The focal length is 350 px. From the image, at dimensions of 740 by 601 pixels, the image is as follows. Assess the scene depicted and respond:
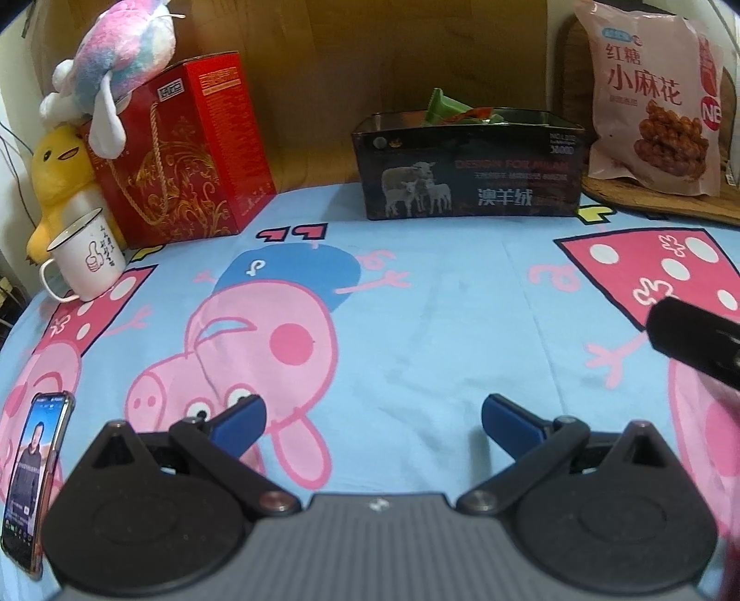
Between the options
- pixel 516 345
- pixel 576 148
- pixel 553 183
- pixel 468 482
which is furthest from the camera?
pixel 553 183

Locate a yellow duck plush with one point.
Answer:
(55, 175)

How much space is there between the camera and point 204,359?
0.208 m

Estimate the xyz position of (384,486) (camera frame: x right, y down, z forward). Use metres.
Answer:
(0.002, 0.073, 0.138)

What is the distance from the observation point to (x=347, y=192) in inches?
14.29

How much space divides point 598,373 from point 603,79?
0.335 meters

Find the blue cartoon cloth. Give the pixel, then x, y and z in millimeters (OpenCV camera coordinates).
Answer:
(416, 296), at (24, -14, 221)

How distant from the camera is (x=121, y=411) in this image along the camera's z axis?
0.182 metres

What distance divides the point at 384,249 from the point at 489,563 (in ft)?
0.795

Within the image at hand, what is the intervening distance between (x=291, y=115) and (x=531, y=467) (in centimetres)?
43.3

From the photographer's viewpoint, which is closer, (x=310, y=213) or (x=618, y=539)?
(x=618, y=539)

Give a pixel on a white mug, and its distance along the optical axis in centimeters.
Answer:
[88,259], 27.7 centimeters

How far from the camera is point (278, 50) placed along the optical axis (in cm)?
29.7

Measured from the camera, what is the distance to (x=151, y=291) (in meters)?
0.283

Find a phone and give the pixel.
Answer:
(32, 476)

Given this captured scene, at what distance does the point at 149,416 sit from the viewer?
0.178 meters

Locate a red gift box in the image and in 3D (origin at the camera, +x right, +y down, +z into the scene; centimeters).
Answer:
(185, 152), at (-19.2, -16.4, 27.4)

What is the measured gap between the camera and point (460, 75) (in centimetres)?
31.6

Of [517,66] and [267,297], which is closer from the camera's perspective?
[267,297]

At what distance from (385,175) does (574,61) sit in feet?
0.973

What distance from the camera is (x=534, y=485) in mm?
62

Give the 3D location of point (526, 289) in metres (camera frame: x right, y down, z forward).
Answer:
(0.096, -0.018, 0.210)

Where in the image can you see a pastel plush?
[120,60]
